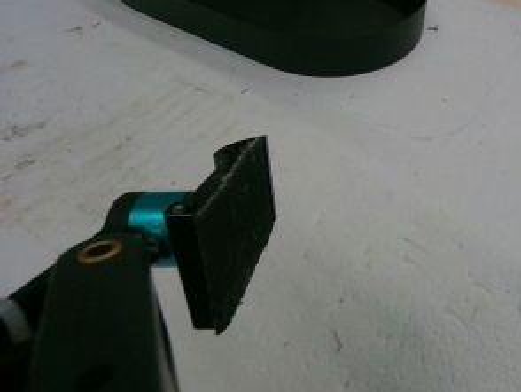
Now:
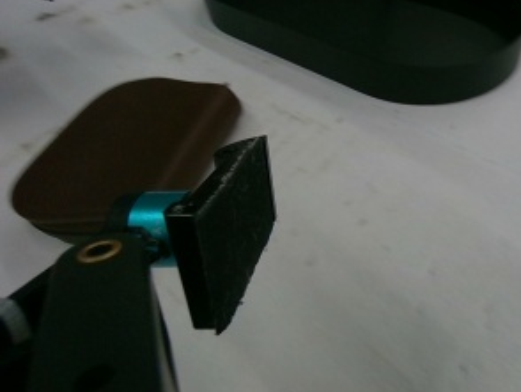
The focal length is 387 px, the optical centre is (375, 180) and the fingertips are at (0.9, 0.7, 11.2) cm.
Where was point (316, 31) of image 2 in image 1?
[227, 8]
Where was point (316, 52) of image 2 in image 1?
[221, 26]
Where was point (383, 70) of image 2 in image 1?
[285, 42]
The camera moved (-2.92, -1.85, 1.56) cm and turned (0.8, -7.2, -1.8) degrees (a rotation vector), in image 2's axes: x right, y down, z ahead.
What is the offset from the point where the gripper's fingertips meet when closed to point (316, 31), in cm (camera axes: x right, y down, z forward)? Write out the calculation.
In image 1: (227, 8)
Lens distortion: small
Without the rotation = (227, 8) rotated by (-0.8, 7.2, 1.8) degrees = (286, 17)
Disparity in x = 286 − 316 = -30 px
Pixels from centre = 286 − 375 = -89 px
Depth = (focal length × move right − pixels from centre × move ahead) / disparity = (387 × (-2.92) − (-89) × 1.56) / (-30) = (-1130.04 − (-138.84)) / (-30) = -991.2 / (-30) = 33.0 cm
Right of the camera = (x − centre x) × depth / focal length = (316 − 375) × 33.0 / 387 = -5.0 cm
Down from the camera = (y − centre y) × depth / focal length = (31 − 180) × 33.0 / 387 = -12.7 cm
From the fingertips = (right, down, depth) − fingertips = (-5.0, -12.7, 33.0) − (0.9, 0.7, 11.2) = (-5.9, -13.4, 21.8) cm
Is that point where the fingertips would close? no
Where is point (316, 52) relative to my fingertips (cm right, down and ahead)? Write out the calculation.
In image 1: (221, 26)
Lens distortion: small
Without the rotation = (221, 26) rotated by (-0.8, 7.2, 1.8) degrees = (280, 34)
Disparity in x = 280 − 316 = -36 px
Pixels from centre = 280 − 375 = -95 px
Depth = (focal length × move right − pixels from centre × move ahead) / disparity = (387 × (-2.92) − (-95) × 1.56) / (-36) = (-1130.04 − (-148.2)) / (-36) = -981.84 / (-36) = 27.3 cm
Right of the camera = (x − centre x) × depth / focal length = (316 − 375) × 27.3 / 387 = -4.2 cm
Down from the camera = (y − centre y) × depth / focal length = (52 − 180) × 27.3 / 387 = -9.0 cm
From the fingertips = (right, down, depth) − fingertips = (-4.2, -9.0, 27.3) − (0.9, 0.7, 11.2) = (-5.1, -9.7, 16.1) cm
Is that point where the fingertips would close? no
